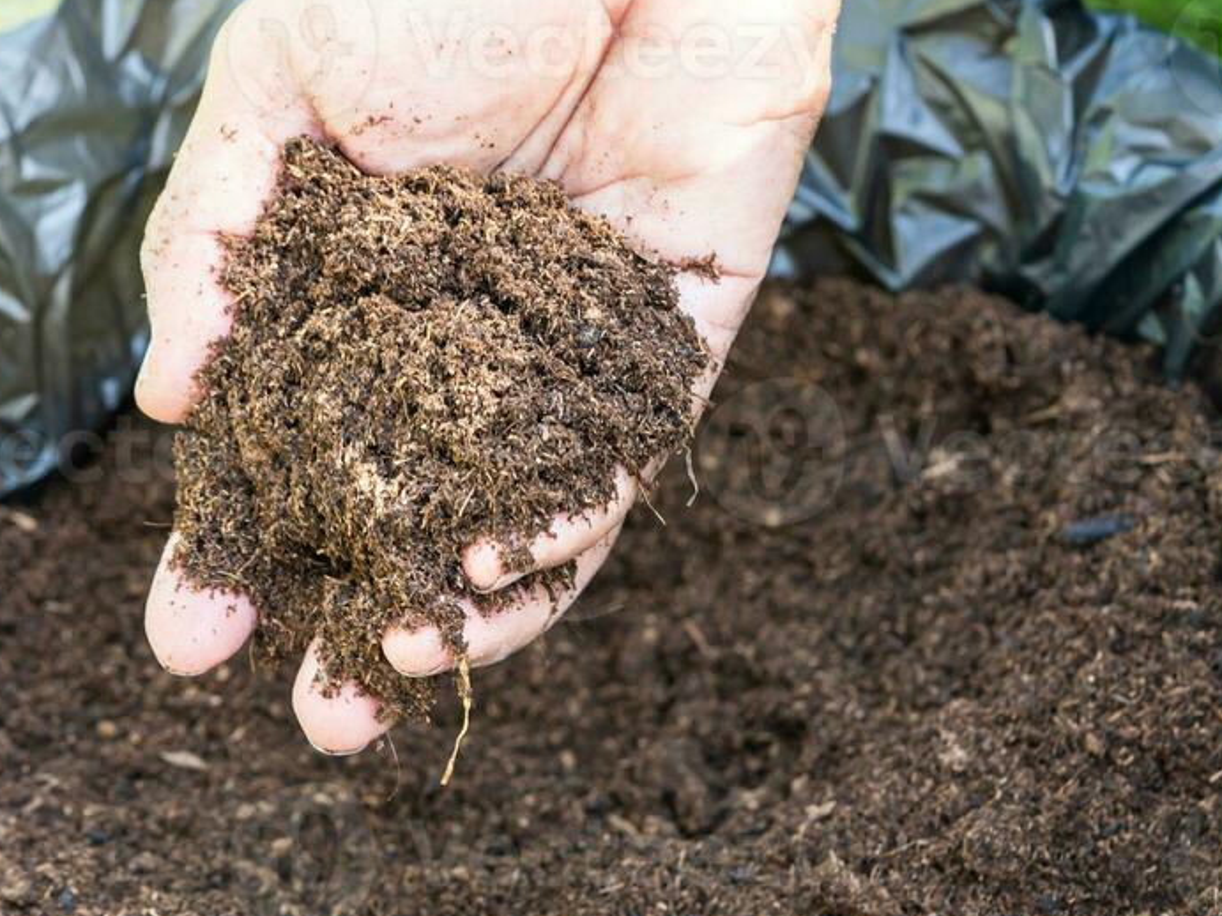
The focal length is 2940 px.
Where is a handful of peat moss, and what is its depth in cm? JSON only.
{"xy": [418, 400], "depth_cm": 46.6}
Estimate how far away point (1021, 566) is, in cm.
54.3
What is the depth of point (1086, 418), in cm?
56.3
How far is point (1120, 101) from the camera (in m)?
0.573
